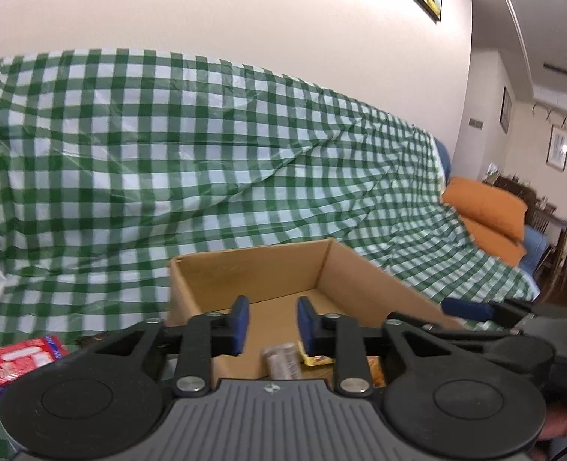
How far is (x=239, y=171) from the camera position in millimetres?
605

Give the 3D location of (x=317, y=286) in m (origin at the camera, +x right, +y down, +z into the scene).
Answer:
(0.064, 0.104, 0.512)

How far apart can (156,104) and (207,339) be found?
0.545m

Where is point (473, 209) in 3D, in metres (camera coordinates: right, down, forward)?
(0.901, -0.102, 1.097)

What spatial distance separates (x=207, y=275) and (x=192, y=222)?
0.232 meters

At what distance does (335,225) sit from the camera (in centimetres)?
71.8

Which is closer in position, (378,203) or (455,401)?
(455,401)

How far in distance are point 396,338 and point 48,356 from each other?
38.3 cm

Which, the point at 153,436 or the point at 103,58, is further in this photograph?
the point at 103,58

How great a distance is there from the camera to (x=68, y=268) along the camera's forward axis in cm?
39.9

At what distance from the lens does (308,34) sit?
2.416 ft

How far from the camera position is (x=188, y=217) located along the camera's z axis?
1.797 ft

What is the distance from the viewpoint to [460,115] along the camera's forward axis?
163.8cm

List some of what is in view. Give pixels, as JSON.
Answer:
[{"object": "silver stick packet", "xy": [281, 361]}, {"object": "yellow packet", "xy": [317, 359]}]

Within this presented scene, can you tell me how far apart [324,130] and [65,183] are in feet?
2.143

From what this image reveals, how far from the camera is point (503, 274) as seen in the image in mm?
789

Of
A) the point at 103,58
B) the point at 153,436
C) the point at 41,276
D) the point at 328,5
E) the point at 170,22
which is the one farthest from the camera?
the point at 328,5

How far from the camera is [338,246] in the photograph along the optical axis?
469 millimetres
